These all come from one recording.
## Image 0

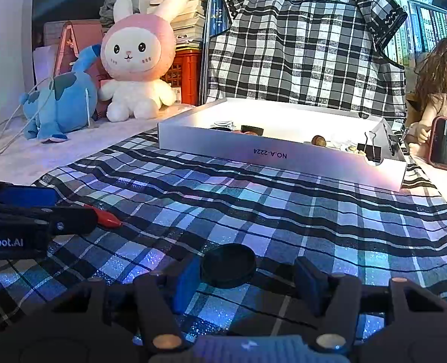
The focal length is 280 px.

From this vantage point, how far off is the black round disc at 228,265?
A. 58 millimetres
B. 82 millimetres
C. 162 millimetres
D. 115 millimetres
C.
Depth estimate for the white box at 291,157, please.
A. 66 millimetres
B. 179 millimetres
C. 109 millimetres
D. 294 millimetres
D.
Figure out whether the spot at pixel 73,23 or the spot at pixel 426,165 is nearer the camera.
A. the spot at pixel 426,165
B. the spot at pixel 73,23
A.
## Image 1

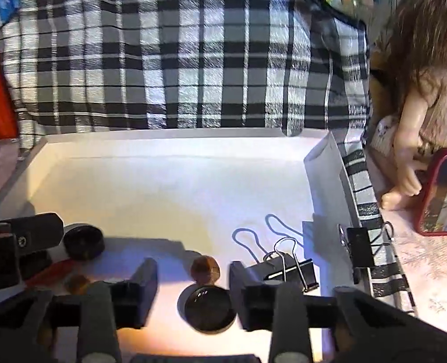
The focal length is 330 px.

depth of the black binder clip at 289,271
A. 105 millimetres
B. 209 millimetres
B.
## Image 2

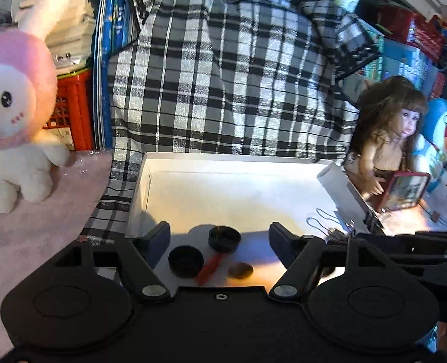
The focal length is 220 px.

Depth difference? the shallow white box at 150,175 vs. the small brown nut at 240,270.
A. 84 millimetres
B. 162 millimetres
A.
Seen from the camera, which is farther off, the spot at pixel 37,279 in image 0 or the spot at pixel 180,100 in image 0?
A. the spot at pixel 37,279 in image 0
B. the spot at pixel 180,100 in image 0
B.
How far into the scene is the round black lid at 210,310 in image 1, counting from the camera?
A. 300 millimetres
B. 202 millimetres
B.
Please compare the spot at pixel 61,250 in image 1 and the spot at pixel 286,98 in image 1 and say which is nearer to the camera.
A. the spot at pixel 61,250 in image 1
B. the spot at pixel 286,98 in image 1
A.
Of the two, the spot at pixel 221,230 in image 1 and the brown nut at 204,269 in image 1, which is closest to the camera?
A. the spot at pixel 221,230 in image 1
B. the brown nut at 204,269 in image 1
B.
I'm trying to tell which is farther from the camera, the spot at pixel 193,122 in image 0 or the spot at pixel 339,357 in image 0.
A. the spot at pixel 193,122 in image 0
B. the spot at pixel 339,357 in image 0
A.
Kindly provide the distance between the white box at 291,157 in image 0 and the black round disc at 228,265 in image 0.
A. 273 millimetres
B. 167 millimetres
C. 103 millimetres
B.
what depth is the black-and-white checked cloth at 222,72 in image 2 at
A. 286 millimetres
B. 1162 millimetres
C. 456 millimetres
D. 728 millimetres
A.
